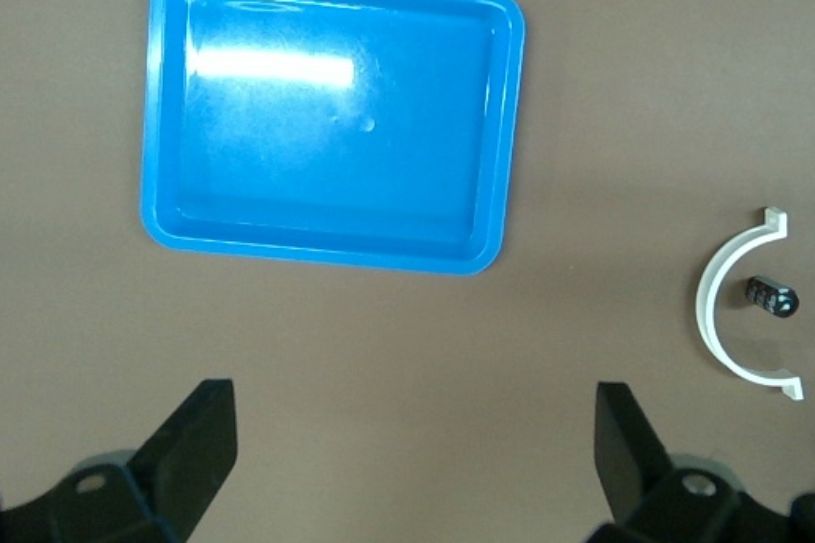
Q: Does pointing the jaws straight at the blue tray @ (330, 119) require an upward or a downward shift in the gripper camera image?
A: Up
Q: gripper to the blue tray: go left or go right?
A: Left
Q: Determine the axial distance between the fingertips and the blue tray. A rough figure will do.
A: ~427 millimetres
